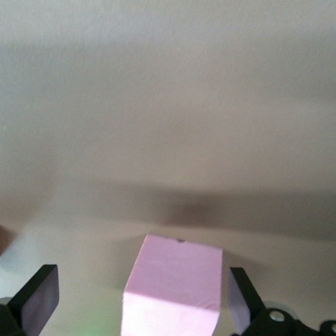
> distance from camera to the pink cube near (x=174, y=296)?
0.181 metres.
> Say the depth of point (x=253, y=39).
0.157 metres.
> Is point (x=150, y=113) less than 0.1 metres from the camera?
No.
